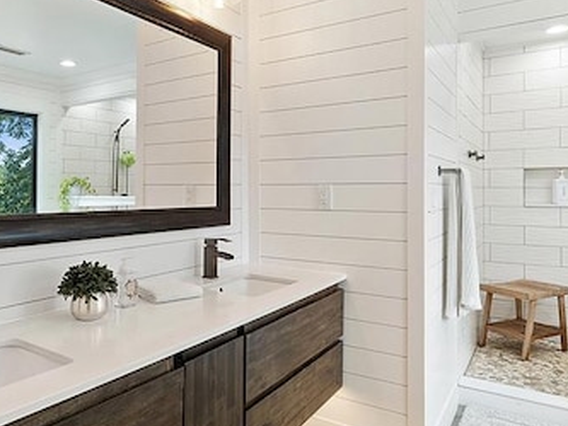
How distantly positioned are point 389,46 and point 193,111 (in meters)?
0.93

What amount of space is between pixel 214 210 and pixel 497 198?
288 centimetres

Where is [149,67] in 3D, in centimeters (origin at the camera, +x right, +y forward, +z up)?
(-57, 201, 61)

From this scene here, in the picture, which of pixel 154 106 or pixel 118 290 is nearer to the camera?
pixel 118 290

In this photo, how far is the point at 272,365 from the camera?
6.07ft

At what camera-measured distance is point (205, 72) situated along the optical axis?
93.2 inches

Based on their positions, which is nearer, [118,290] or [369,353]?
[118,290]

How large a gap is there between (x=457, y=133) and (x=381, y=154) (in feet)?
3.56

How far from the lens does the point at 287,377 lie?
1.98 metres

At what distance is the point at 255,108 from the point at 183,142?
60 centimetres

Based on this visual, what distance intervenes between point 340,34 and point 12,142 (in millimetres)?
1655

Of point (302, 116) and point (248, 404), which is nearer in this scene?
point (248, 404)

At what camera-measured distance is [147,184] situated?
2.03m

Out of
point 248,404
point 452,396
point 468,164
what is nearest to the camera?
point 248,404

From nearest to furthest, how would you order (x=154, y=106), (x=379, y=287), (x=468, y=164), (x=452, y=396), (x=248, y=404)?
(x=248, y=404)
(x=154, y=106)
(x=379, y=287)
(x=452, y=396)
(x=468, y=164)

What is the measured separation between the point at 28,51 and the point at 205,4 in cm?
104

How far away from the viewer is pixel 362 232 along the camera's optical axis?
2.49 meters

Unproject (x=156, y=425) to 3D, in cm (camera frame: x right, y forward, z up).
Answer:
(-33, 127, -55)

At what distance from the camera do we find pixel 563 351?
4.16 meters

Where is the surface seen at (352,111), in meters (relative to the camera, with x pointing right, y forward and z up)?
(0.30, 2.49, 0.49)

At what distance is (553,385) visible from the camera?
3476 millimetres

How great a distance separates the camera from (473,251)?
9.45 feet

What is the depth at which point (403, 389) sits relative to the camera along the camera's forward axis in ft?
8.06
